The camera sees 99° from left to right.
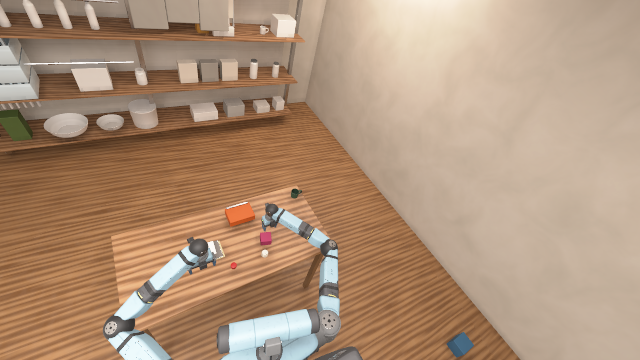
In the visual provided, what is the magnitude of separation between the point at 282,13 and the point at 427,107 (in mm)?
2058

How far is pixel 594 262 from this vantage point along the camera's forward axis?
6.102 ft

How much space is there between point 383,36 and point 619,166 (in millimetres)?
2225

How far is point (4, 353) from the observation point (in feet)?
5.71

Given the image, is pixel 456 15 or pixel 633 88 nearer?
pixel 633 88

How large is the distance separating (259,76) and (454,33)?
220.7cm

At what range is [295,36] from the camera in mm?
3213

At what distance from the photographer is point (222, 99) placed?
12.047ft

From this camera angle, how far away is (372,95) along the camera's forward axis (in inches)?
127.75

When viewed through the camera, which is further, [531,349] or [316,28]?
[316,28]

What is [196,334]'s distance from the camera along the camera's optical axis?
2.04 meters

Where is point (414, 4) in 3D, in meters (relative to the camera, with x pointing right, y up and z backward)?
(0.873, 1.621, -2.523)

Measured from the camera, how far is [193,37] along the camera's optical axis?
2.61 meters

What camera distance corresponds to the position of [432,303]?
2.64m

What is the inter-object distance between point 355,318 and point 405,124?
198.2 cm

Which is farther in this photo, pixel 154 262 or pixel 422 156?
pixel 422 156

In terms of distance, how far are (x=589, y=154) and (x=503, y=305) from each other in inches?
58.87

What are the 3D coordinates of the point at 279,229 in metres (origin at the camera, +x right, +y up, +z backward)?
(-0.283, -0.346, -1.907)

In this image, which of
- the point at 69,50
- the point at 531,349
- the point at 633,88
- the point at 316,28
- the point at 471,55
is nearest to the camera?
the point at 633,88

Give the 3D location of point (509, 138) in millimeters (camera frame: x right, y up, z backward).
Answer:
(1471, 322, -2120)

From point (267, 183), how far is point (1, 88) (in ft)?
7.55

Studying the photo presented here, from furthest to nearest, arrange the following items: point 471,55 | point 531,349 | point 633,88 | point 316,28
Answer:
point 316,28, point 531,349, point 471,55, point 633,88

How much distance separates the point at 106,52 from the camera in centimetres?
268.0
